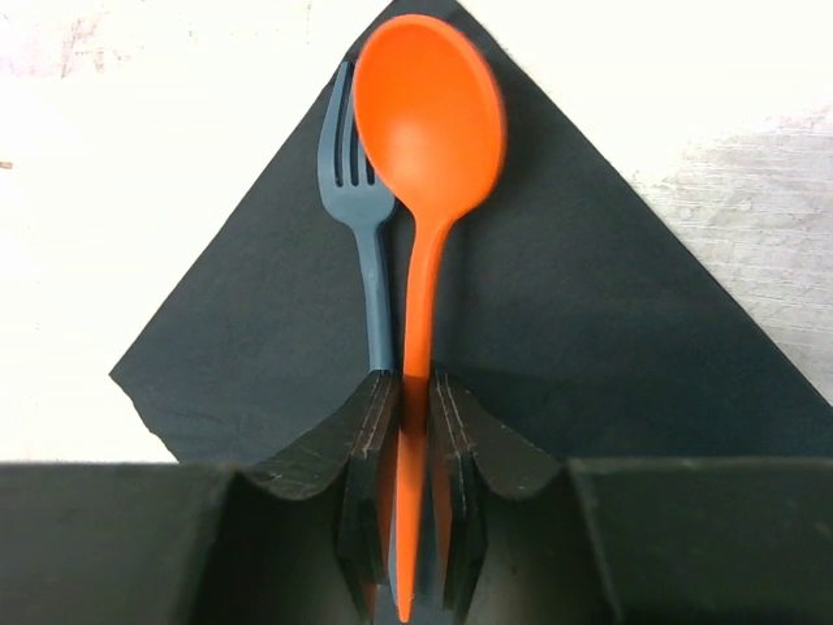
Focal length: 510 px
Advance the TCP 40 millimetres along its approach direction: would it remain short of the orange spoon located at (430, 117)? No.
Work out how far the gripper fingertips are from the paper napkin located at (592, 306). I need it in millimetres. 56 millimetres.
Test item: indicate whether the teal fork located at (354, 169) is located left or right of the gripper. Left.
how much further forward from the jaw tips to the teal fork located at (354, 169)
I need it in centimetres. 3.8 centimetres.
